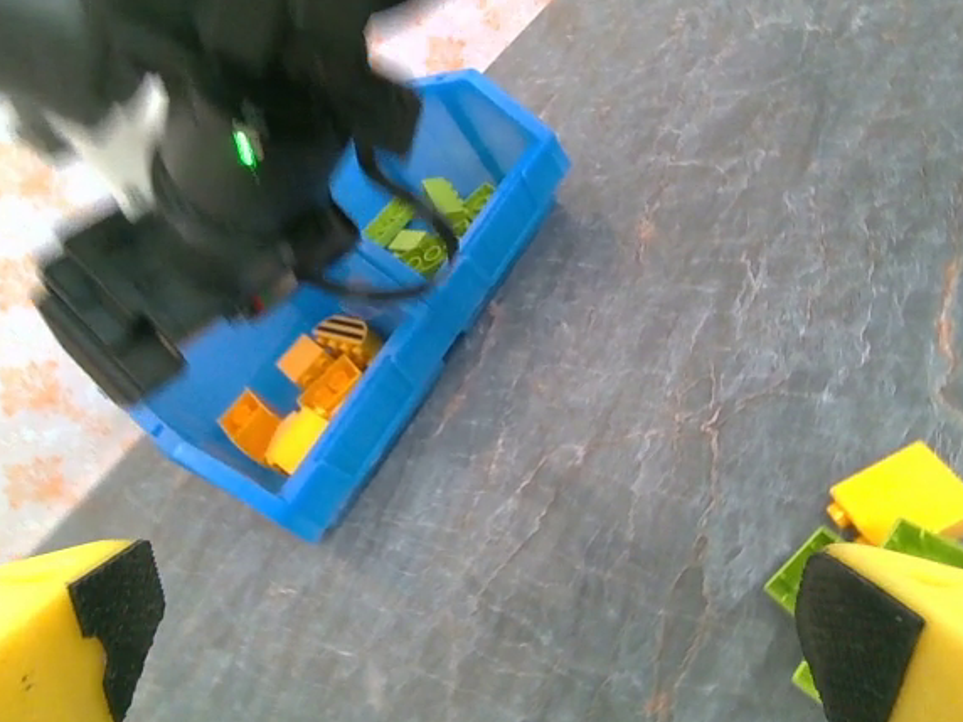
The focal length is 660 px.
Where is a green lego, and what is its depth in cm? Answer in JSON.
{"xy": [785, 583], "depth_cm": 24.1}
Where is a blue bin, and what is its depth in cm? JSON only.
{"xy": [477, 140], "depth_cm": 49.0}
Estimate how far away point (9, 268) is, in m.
0.543
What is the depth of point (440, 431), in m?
0.414
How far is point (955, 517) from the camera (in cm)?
23.0
